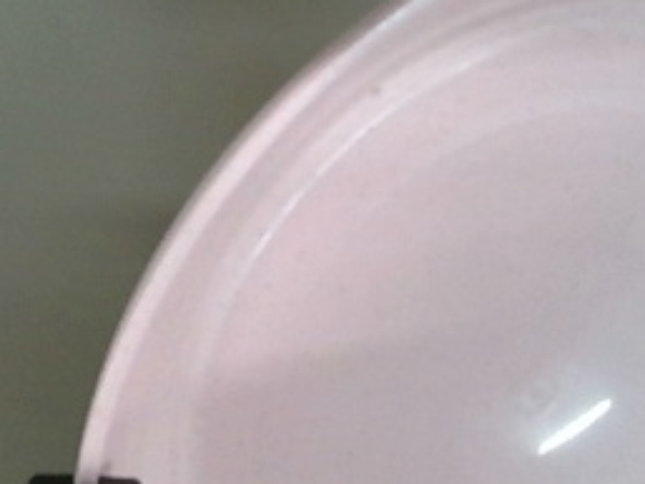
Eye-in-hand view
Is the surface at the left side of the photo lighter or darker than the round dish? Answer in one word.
Darker
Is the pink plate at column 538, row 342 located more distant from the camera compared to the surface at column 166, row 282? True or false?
True
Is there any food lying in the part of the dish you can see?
No, it looks empty.
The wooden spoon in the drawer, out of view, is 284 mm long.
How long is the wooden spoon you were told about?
284 mm
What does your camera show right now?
A close view of part of a shiny, pale pink round dish against a plain grey-green surface, with small dark shapes at the bottom left edge.
